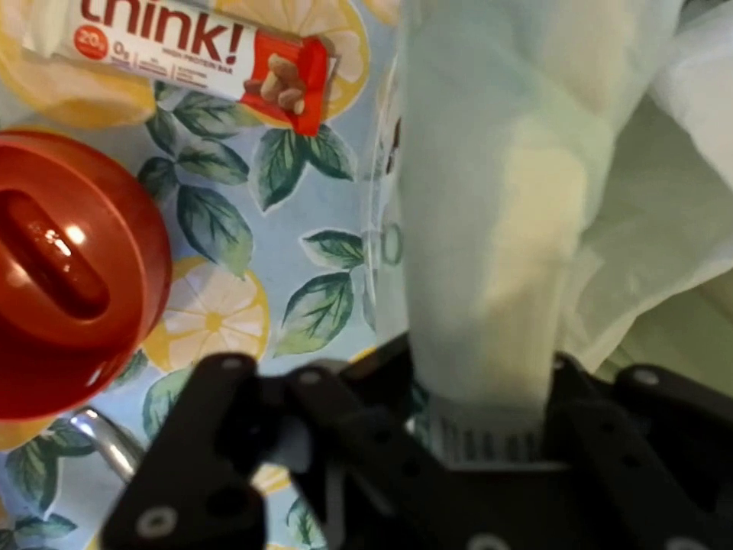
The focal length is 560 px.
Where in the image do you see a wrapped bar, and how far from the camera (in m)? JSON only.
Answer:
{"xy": [191, 53], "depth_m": 0.258}

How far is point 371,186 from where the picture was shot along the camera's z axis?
0.306 m

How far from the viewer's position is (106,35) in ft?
0.824

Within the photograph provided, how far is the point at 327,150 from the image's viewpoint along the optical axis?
11.73 inches

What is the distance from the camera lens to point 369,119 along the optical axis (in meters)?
0.296

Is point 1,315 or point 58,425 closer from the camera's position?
point 1,315

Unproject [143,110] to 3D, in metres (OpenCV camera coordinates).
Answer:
(-0.112, -0.083, 0.279)

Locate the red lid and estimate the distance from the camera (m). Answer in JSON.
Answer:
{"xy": [8, 305], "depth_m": 0.285}

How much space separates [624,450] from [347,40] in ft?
0.811

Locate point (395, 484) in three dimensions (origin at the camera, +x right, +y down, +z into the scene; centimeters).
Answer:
(0.4, 3.1, 8.4)

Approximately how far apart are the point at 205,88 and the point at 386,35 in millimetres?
95

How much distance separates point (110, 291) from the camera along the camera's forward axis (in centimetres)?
29.0

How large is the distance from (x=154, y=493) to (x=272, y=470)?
3.3 cm

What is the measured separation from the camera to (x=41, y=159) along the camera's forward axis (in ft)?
0.874

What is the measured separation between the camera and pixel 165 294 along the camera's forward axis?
0.933ft

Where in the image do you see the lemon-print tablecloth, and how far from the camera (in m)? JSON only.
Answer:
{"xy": [288, 207], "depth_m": 0.303}

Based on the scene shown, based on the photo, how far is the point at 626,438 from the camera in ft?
0.317

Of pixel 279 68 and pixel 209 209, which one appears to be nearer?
pixel 279 68

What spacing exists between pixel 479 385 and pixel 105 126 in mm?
241
